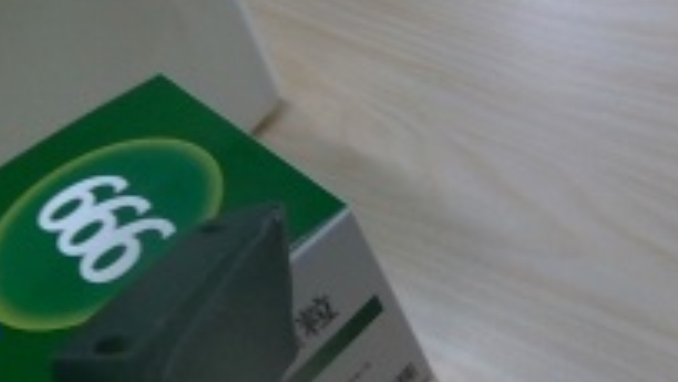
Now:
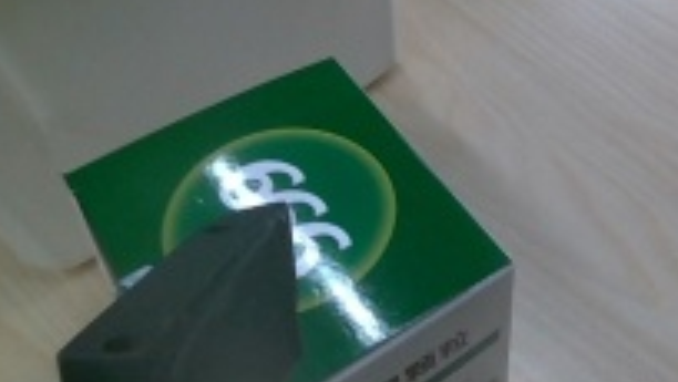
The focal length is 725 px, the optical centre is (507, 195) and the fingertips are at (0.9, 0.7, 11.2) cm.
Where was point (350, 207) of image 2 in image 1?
[175, 200]
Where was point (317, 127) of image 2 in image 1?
[146, 137]
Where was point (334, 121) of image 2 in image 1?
[165, 128]
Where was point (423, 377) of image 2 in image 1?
[298, 362]
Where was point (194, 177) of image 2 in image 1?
[13, 213]
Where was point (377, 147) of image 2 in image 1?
[212, 142]
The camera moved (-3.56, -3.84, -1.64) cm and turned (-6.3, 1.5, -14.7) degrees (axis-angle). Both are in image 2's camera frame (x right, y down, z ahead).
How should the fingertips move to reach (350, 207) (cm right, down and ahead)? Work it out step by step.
Same point in image 1: (175, 200)
Lens distortion: small
Corrected for the turn = (175, 200) rotated by (6.3, -1.5, 14.7) degrees = (168, 31)
Shift in x = 168 − 350 = -182 px
Pixels from centre = 168 − 507 = -339 px
Depth = (focal length × move right − pixels from centre × move ahead) ÷ shift = (725 × (-3.56) − (-339) × (-1.64)) ÷ (-182) = (-2581 − 555.96) ÷ (-182) = -3136.96 ÷ (-182) = 17.2 cm
Right of the camera = (x − centre x) × depth ÷ focal length = (350 − 507) × 17.2 ÷ 725 = -3.7 cm
Down from the camera = (y − centre y) × depth ÷ focal length = (207 − 195) × 17.2 ÷ 725 = 0.3 cm
Offset = (right, down, depth) − fingertips = (-3.7, 0.3, 17.2) − (0.9, 0.7, 11.2) = (-4.6, -0.4, 6.0) cm
Would the fingertips close on that exact spot? no
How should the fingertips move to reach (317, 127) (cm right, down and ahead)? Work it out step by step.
Same point in image 1: (146, 137)
Lens distortion: small
Corrected for the turn = (146, 137) rotated by (6.3, -1.5, 14.7) degrees = (152, -41)
Shift in y = -41 − 127 = -168 px
Pixels from centre = -41 − 195 = -236 px
Depth = (focal length × move down − pixels from centre × move ahead) ÷ shift = (725 × (-3.84) − (-236) × (-1.64)) ÷ (-168) = (-2784 − 387.04) ÷ (-168) = -3171.04 ÷ (-168) = 18.9 cm
Right of the camera = (x − centre x) × depth ÷ focal length = (317 − 507) × 18.9 ÷ 725 = -5.0 cm
Down from the camera = (y − centre y) × depth ÷ focal length = (127 − 195) × 18.9 ÷ 725 = -1.8 cm
Offset = (right, down, depth) − fingertips = (-5.0, -1.8, 18.9) − (0.9, 0.7, 11.2) = (-5.9, -2.5, 7.7) cm
Would the fingertips close on that exact spot? no
